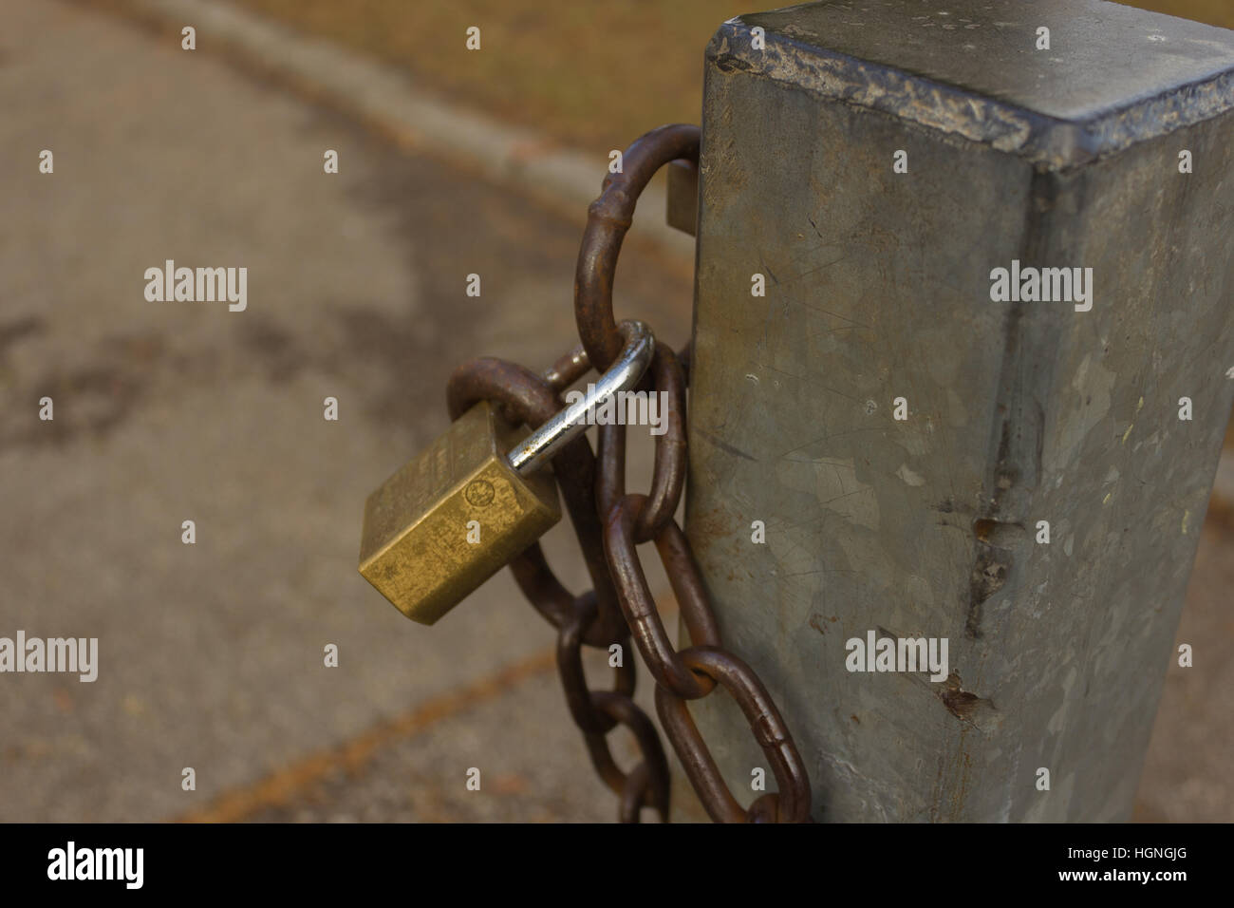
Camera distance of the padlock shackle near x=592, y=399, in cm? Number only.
36.9

